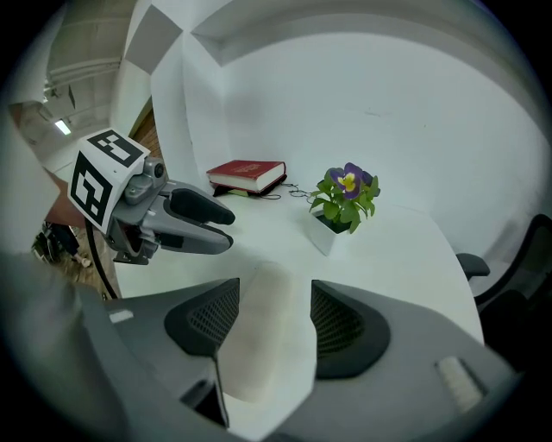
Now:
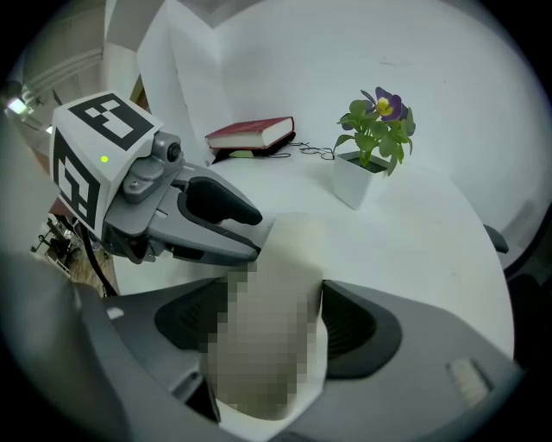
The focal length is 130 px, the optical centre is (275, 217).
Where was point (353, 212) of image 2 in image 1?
[325, 258]
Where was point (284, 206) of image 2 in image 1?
[269, 250]
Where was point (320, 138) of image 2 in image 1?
[307, 182]
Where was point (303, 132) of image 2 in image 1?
[293, 174]
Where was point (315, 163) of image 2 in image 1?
[300, 207]
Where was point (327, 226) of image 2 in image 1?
[301, 270]
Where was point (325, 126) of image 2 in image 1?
[313, 171]
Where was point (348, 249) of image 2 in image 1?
hidden
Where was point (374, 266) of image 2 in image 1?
hidden
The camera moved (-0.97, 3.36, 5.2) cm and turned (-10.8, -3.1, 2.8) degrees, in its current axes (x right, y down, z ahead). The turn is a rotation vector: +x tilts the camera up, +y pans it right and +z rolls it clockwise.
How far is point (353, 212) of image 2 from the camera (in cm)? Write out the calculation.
In image 1: (325, 258)
Lens distortion: too large to triangulate
Depth ≈ 17.2 cm
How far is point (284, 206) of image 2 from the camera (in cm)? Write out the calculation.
In image 1: (269, 250)
Lens distortion: small
Without the rotation = (269, 250) rotated by (10.8, 3.1, -2.8) degrees = (277, 225)
Disparity in y = 225 - 206 = 19 px
Pixels from centre = 225 - 217 = 8 px
Depth = (focal length * move down - pixels from centre * move ahead) / disparity = (130 * 3.36 - 8 * 5.2) / 19 = (436.8 - 41.6) / 19 = 395.2 / 19 = 20.8 cm
